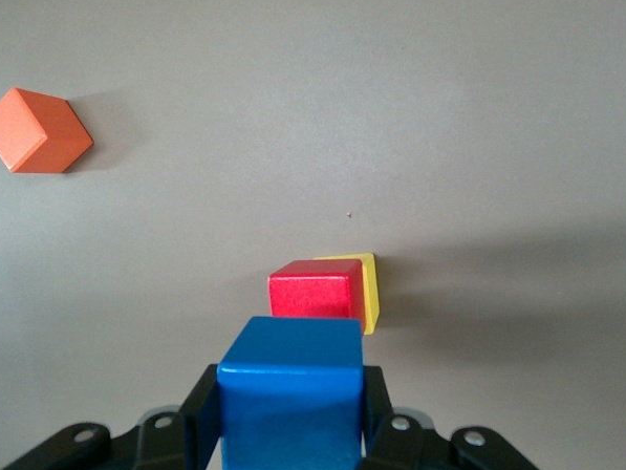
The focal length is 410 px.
Operator: which one is more distant point (554, 21) or the blue block at pixel (290, 400)
Robot: point (554, 21)
Operator: Let me know the depth of the red block at pixel (314, 290). Report lengths in cm.
Robot: 22.2 cm
Operator: What depth would a depth sensor at the camera report for point (533, 84)? Report lengths in cm.
Robot: 27.6 cm
Operator: Give an estimate of the distance between the blue block at pixel (290, 400) and the red block at pixel (314, 290). Report lengths in cm.
Robot: 9.0 cm
Operator: What's the depth to point (144, 33)? Report lengths in cm.
Robot: 34.7 cm
Operator: Let me know whether point (314, 451) is farther from the camera than 8.8 cm. Reply YES or NO.
Robot: YES
Operator: Calculate the distance from point (314, 451) to point (144, 33). Report lengths in cm.
Robot: 35.3 cm
